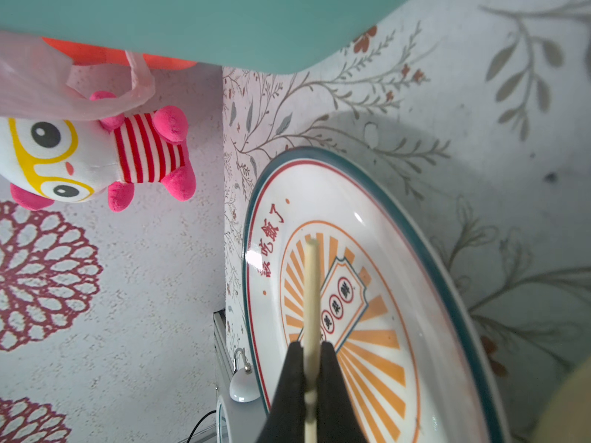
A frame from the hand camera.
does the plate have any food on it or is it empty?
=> empty, no food on it
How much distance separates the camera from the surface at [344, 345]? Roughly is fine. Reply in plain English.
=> About 13 cm.
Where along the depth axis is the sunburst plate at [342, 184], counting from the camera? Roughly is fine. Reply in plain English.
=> 10 cm from the camera.
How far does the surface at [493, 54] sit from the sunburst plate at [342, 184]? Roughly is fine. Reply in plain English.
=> Close to 6 cm.
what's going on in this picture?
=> a gripper is holding a pale stick over a white plate with an orange ray pattern, on a floral-patterned surface with a pink and white plush toy nearby.
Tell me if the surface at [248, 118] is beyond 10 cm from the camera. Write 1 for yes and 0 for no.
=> 1
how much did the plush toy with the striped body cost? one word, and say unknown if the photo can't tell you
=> unknown
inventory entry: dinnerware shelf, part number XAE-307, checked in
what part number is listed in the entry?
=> the part number listed is XAE-307.
